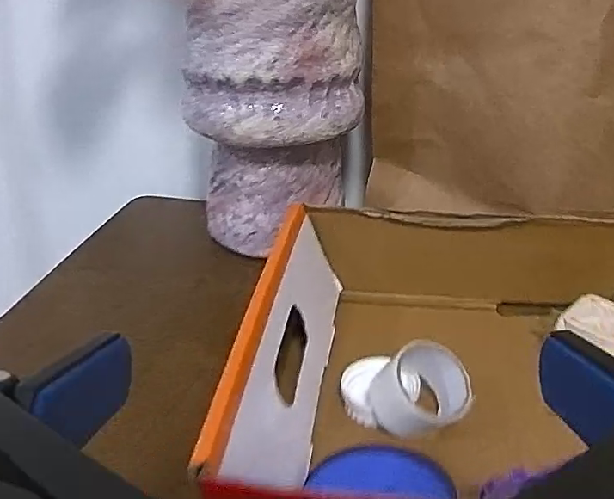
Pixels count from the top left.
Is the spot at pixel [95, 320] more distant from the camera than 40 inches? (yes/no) no
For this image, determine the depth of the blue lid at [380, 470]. roughly 11.0 inches
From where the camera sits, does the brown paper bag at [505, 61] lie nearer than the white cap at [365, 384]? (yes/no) no
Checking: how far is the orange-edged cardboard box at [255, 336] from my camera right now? roughly 11.1 inches
